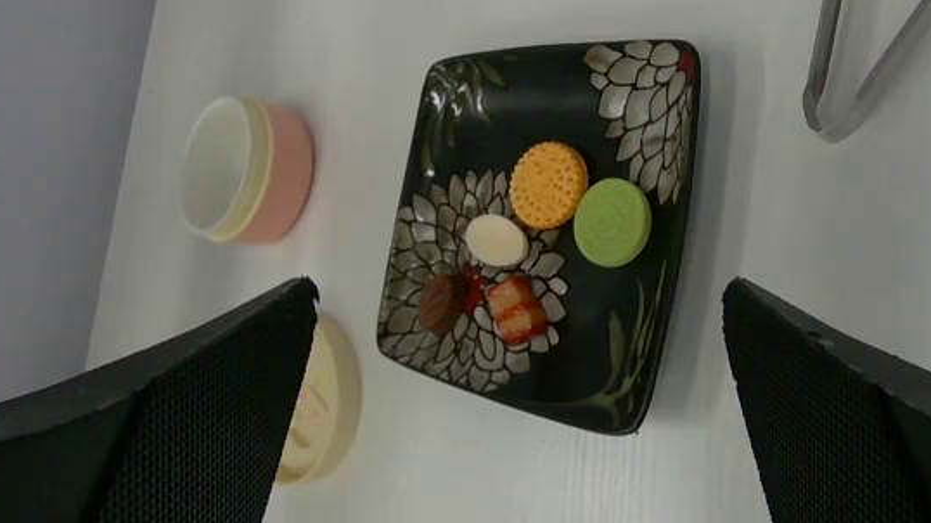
Query: Which edge of the image, left or right, is the green round closer to than the gripper is?
Result: right
Query: Pushing the green round from its left side in the image, would it travel toward the middle or the edge of the photo?
Result: the edge
